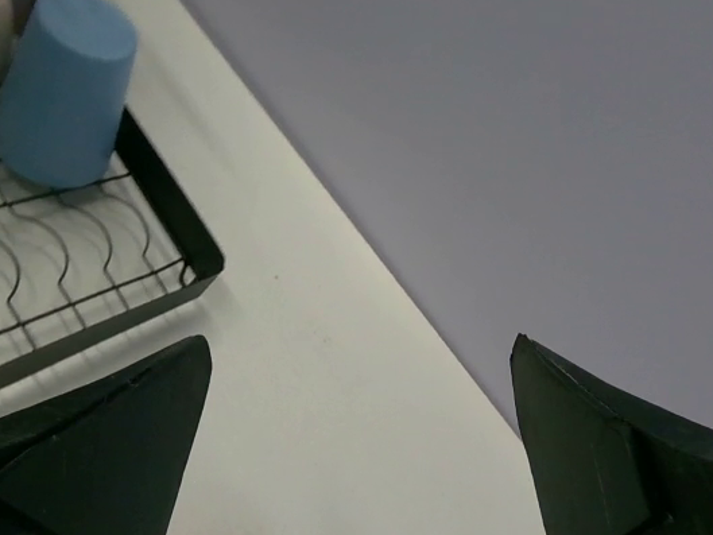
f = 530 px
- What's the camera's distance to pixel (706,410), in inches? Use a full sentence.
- The scene depth at pixel (706,410) is 20.1 inches.
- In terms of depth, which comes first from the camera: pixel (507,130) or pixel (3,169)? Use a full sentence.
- Looking at pixel (507,130) and pixel (3,169), what sits nearer the lens is pixel (3,169).
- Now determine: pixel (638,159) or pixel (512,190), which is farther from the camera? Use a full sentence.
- Between pixel (638,159) and pixel (512,190), the one lying at greater depth is pixel (512,190).
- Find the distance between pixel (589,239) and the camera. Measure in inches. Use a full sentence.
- Along the camera's viewing axis, pixel (589,239) is 20.1 inches out.
